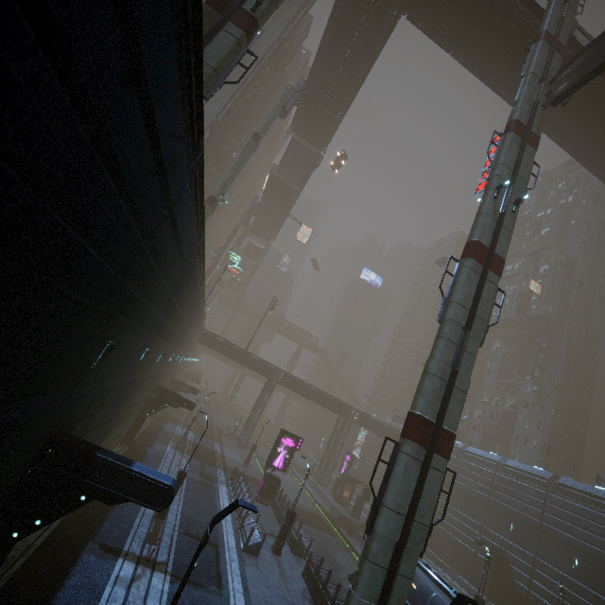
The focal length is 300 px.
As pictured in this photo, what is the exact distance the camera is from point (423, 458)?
1201cm

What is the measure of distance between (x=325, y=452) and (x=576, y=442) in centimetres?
4136

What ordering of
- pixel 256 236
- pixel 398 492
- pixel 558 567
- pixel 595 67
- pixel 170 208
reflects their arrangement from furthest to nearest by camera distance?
pixel 256 236, pixel 558 567, pixel 595 67, pixel 398 492, pixel 170 208

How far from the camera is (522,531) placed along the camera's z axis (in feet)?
104

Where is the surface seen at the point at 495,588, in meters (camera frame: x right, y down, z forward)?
(19.61, 29.01, 30.69)

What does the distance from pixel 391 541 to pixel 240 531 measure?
12290 mm

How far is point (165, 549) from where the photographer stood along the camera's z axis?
1416 centimetres

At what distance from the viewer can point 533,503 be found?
31.8 metres

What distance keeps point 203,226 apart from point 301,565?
68.9ft

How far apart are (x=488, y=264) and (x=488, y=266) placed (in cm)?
10

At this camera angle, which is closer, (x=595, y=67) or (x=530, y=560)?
(x=595, y=67)

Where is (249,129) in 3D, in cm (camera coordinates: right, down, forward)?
(-850, -2761, 4816)

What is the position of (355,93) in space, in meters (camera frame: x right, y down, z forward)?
(6.15, -24.12, 34.84)

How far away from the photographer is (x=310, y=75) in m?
35.3

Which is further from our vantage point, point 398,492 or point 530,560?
point 530,560

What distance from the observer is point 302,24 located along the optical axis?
47.4 meters

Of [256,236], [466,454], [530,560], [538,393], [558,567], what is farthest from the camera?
[256,236]

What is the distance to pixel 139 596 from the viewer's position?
10984mm

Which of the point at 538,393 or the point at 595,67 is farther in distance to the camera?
the point at 538,393

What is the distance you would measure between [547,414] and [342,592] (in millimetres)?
46206

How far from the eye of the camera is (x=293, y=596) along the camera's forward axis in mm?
15438

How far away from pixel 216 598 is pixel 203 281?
57.3 feet

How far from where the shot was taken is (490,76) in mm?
27281
